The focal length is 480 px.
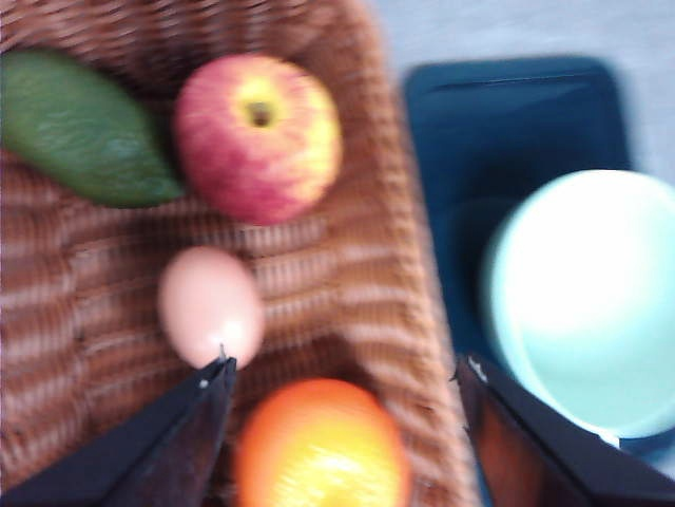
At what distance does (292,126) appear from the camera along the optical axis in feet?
0.64

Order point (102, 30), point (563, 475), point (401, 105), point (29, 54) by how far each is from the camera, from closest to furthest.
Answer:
point (563, 475) → point (29, 54) → point (102, 30) → point (401, 105)

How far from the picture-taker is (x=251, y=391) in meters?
0.25

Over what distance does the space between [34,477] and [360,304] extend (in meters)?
0.18

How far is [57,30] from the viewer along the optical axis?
20.0 cm

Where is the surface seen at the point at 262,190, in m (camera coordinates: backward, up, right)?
(-0.195, 0.025, -0.036)

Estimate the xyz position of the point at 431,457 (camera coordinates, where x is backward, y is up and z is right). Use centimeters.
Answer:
(-22.7, -9.7, 3.8)

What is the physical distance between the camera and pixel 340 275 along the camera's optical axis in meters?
0.26

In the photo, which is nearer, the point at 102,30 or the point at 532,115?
the point at 102,30

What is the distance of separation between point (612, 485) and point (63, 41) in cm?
24.5

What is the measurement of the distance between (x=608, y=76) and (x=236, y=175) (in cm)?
26.9

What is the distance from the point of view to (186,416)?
9.5cm

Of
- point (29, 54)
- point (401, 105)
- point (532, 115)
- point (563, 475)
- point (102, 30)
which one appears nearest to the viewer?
point (563, 475)

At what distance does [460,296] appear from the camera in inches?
11.61

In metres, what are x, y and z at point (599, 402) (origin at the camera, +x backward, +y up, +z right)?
(-0.267, -0.083, 0.138)

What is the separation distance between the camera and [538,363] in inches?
11.13

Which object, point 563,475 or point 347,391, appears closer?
point 563,475

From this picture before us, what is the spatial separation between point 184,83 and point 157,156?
62 mm

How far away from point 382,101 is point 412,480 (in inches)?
7.24

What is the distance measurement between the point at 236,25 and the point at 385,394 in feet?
0.63

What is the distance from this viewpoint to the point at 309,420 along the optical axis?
205 millimetres

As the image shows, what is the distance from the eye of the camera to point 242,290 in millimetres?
220
